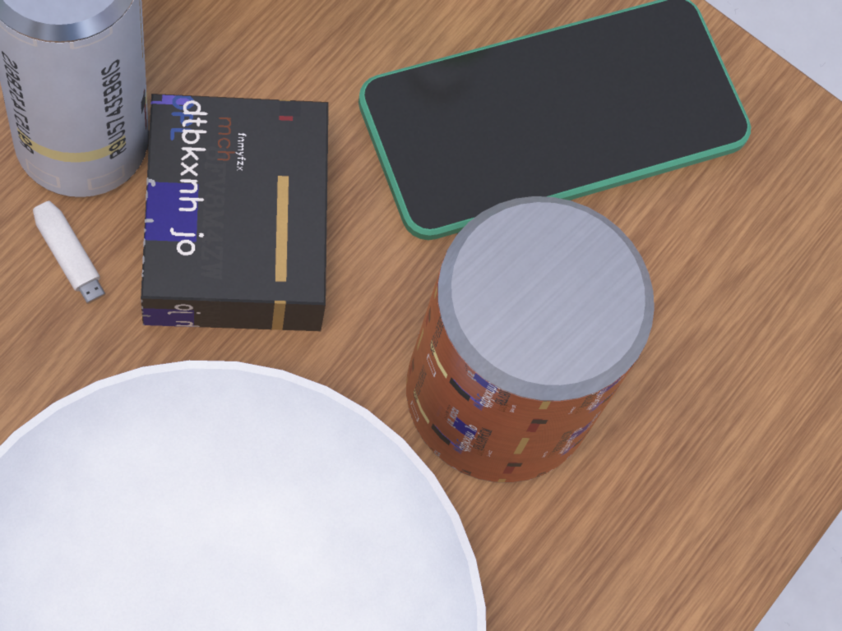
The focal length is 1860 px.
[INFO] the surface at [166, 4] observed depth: 76.9 cm
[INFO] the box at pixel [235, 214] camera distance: 70.6 cm
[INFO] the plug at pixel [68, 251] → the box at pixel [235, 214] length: 6.9 cm
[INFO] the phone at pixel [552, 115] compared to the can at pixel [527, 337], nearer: the can
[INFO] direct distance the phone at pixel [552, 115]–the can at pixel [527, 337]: 17.2 cm
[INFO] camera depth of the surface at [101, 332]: 71.6 cm
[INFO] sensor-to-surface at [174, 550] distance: 68.5 cm
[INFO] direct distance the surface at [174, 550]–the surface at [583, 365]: 17.5 cm
